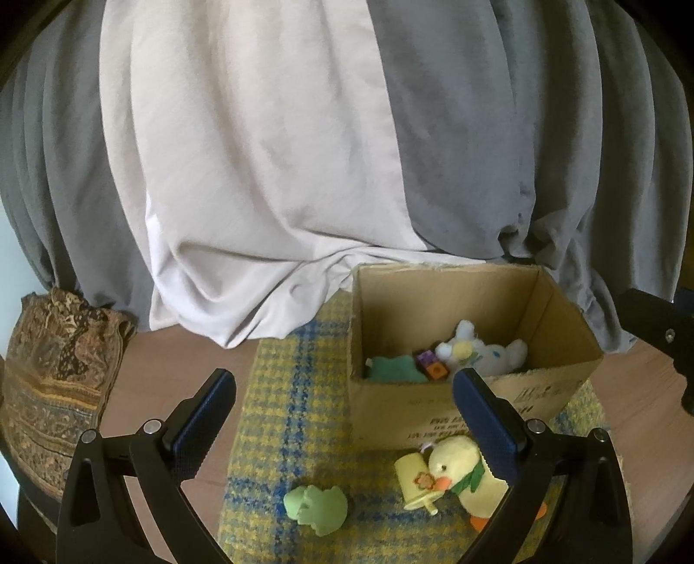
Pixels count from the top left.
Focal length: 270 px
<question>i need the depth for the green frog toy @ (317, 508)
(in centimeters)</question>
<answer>19.3 cm</answer>
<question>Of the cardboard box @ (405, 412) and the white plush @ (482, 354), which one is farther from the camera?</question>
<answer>the white plush</answer>
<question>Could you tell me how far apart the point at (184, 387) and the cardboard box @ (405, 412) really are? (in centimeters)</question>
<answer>35.3 cm</answer>
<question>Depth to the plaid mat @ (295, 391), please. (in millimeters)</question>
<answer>348 mm</answer>
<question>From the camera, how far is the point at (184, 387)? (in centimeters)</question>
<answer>36.0 cm</answer>
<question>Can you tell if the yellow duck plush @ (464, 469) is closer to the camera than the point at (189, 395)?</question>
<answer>yes</answer>
